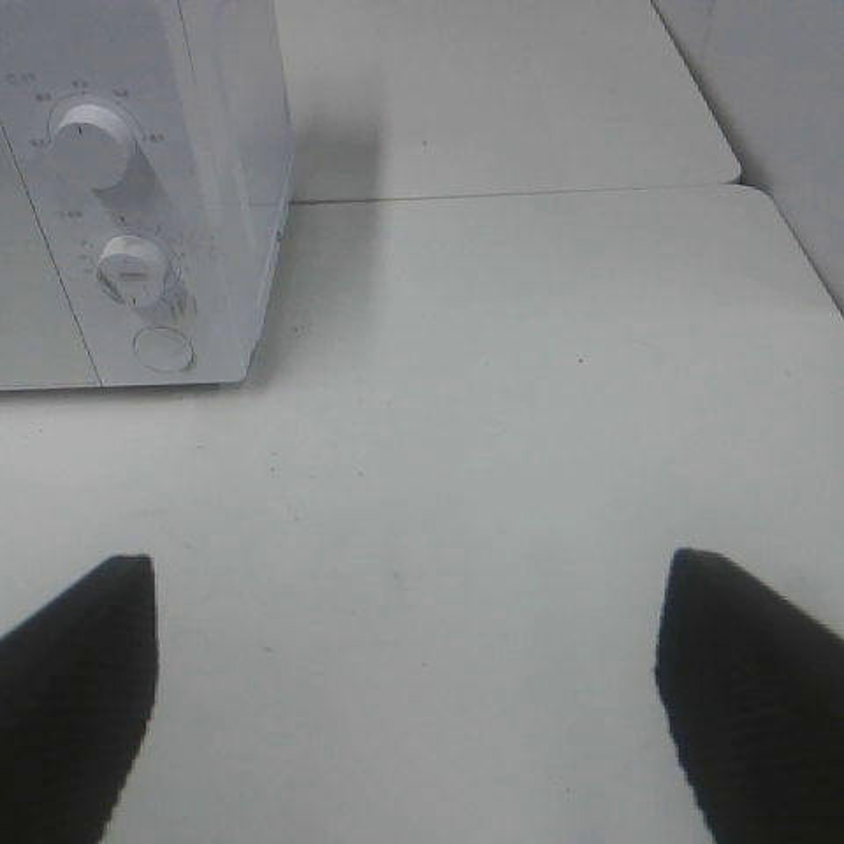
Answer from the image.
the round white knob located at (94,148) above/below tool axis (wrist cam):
28 mm up
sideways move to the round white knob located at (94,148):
145 mm left
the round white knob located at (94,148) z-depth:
430 mm
